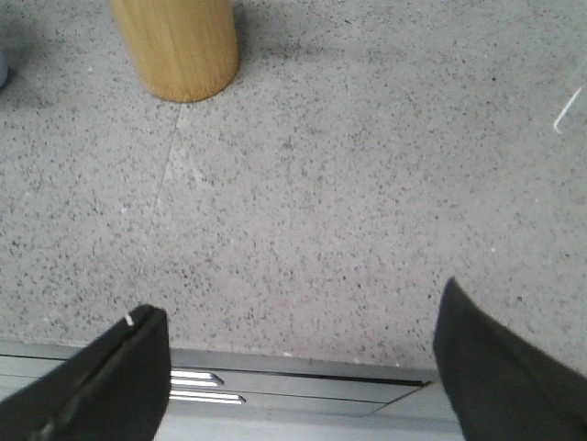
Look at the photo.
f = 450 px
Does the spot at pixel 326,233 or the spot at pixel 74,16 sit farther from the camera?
the spot at pixel 74,16

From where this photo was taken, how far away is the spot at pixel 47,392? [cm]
7.6 centimetres

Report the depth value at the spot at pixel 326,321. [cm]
26.6 centimetres

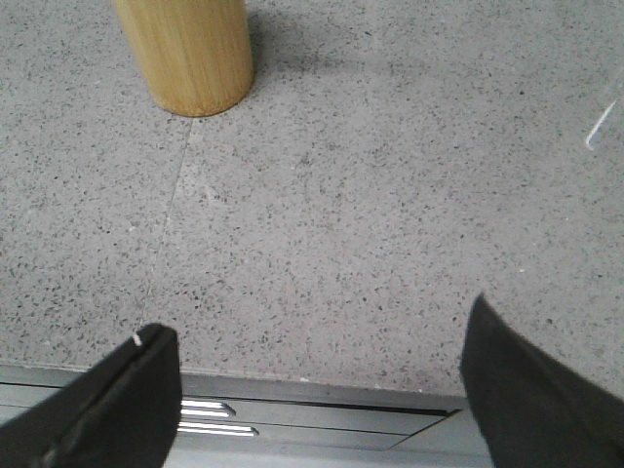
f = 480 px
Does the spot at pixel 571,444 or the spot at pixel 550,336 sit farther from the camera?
the spot at pixel 550,336

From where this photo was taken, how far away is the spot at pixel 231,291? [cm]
28.3 centimetres

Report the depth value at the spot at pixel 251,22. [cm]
39.5 centimetres

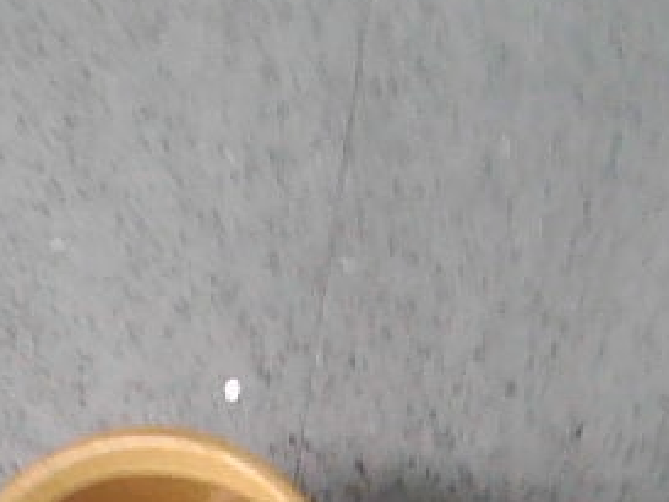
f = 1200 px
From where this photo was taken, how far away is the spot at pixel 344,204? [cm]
40.2 centimetres

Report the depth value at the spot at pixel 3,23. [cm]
45.7 centimetres

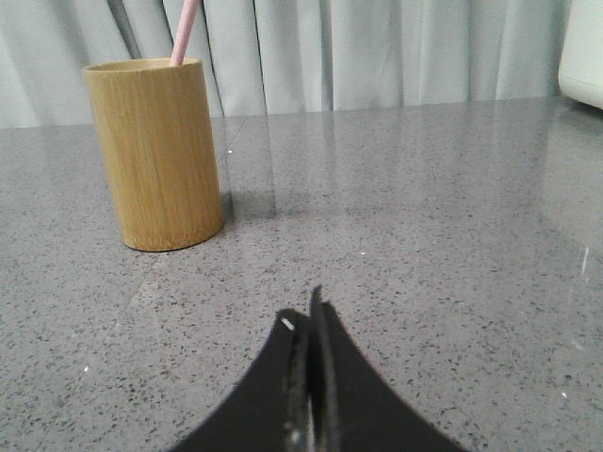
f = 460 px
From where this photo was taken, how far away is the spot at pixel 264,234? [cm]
36.3 centimetres

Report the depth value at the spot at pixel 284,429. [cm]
6.6 centimetres

